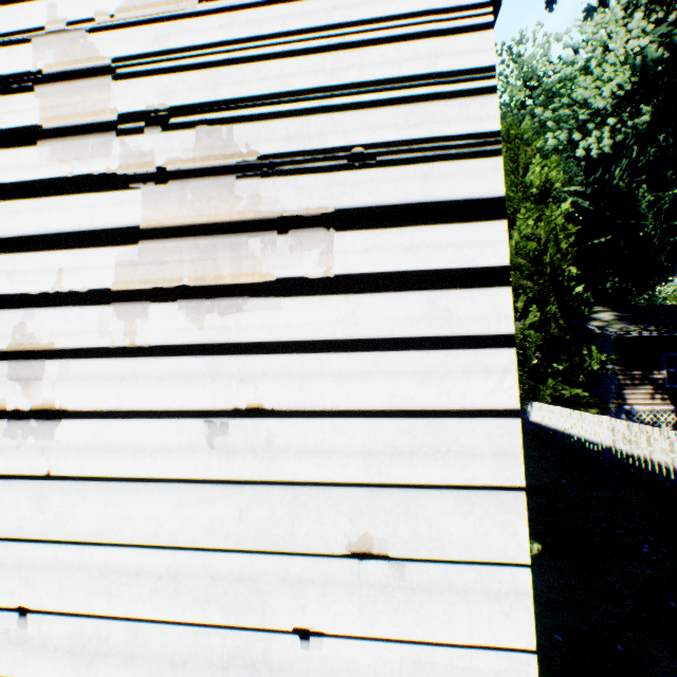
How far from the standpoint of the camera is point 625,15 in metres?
12.7

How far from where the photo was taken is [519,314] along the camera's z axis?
1698 cm

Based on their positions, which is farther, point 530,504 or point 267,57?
point 530,504

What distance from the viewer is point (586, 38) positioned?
1263cm

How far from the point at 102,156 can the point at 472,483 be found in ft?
6.12

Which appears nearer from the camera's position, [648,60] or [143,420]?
[143,420]

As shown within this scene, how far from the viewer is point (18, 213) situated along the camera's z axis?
4.60 feet

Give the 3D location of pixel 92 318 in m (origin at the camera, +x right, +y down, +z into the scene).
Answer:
(-0.95, -0.08, 1.31)

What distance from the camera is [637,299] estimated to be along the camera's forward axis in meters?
63.6

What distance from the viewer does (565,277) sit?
15.4m

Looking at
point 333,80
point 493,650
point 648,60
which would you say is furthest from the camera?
point 648,60

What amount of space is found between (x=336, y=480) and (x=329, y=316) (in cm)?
56

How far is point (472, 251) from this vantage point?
45.3 inches

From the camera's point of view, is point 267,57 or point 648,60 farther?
point 648,60

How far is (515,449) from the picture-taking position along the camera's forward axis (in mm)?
1076

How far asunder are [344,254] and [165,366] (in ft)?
2.55

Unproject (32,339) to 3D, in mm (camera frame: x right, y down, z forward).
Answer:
(-1212, 2, 1340)

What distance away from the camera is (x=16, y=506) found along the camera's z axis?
1.28m

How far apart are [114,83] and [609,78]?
657 inches

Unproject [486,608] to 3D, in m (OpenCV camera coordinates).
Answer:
(0.46, 0.84, 1.05)

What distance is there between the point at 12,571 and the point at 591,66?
19010mm

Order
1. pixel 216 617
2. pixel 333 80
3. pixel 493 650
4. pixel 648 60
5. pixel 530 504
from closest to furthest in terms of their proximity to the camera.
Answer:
pixel 493 650 → pixel 216 617 → pixel 333 80 → pixel 530 504 → pixel 648 60

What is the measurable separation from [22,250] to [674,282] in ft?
309
